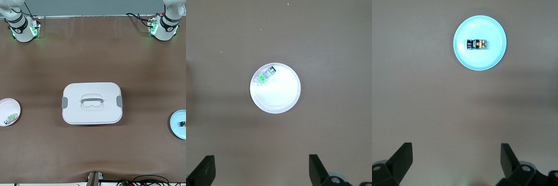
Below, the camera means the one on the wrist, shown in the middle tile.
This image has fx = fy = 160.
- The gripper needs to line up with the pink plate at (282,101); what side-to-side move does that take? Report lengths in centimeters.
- Right 5.1 cm.
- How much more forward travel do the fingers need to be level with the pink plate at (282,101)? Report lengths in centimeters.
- 43.9 cm.
